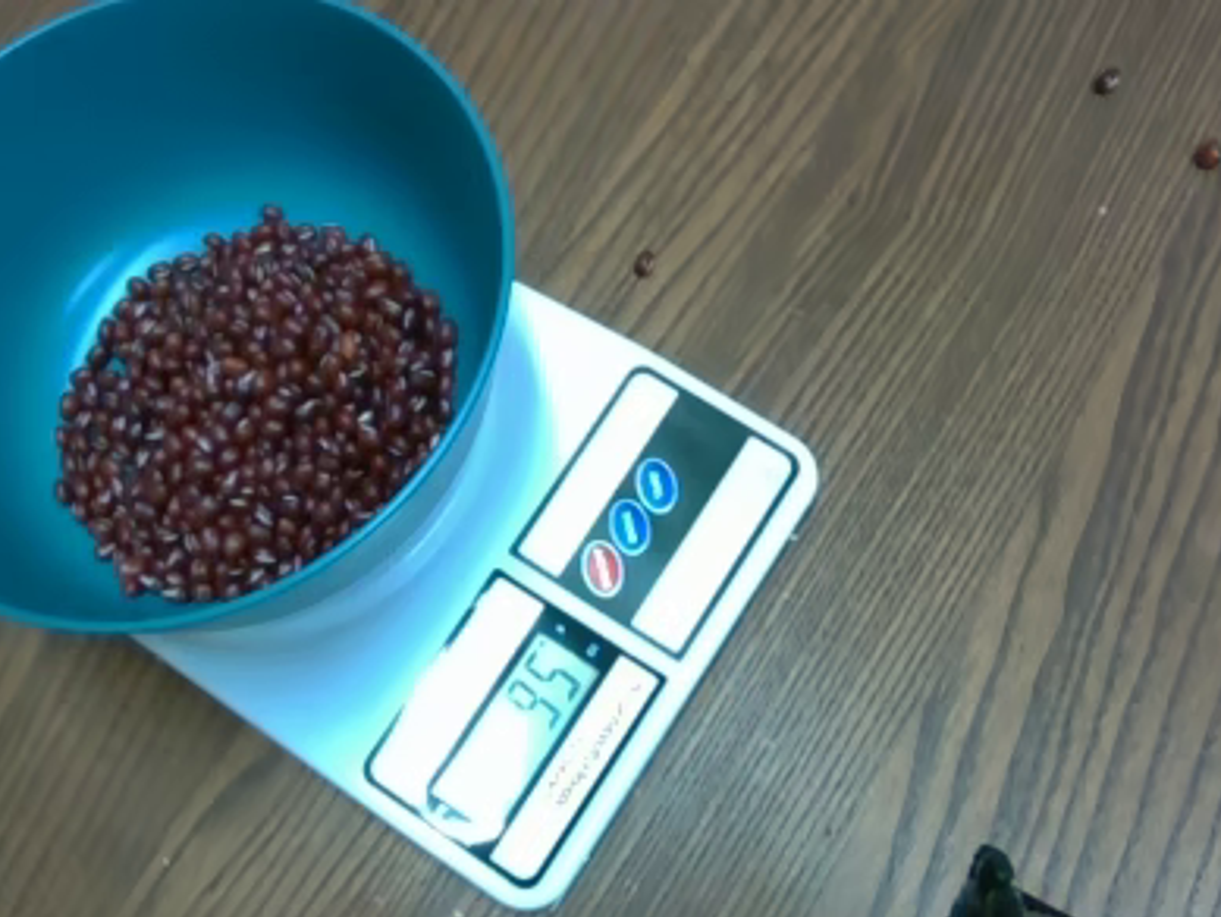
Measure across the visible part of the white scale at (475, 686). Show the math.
Physical span ≈ 15.1 cm
Opposite edges: (338, 788), (646, 352)
Span in the image = √((646 - 338)² + (788 - 352)²) = 534 px
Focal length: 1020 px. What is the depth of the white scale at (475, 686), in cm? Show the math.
Distance = focal length × physical span / span in the image = 1020 × 15.1 / 534 = 28.8 cm
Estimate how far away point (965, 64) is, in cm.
33.1
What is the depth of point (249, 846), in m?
0.293
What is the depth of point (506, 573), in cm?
28.4
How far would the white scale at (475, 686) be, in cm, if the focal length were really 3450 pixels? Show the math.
Distance = focal length × physical span / span in the image = 3450 × 15.1 / 534 = 97.6 cm
